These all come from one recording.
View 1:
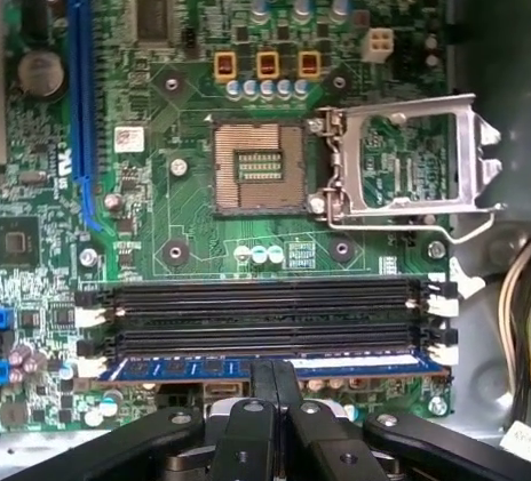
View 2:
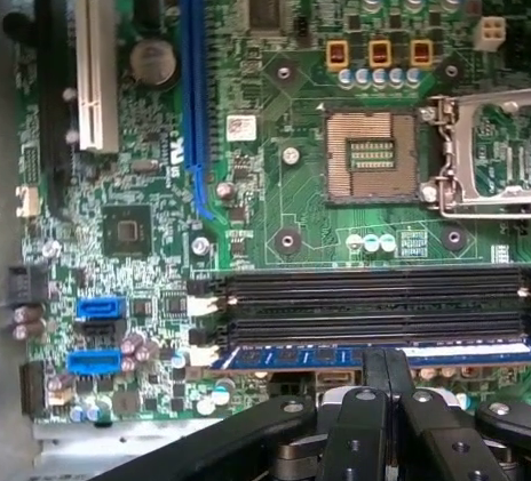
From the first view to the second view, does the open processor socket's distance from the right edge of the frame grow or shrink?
shrink
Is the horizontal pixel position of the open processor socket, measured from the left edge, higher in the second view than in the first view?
yes
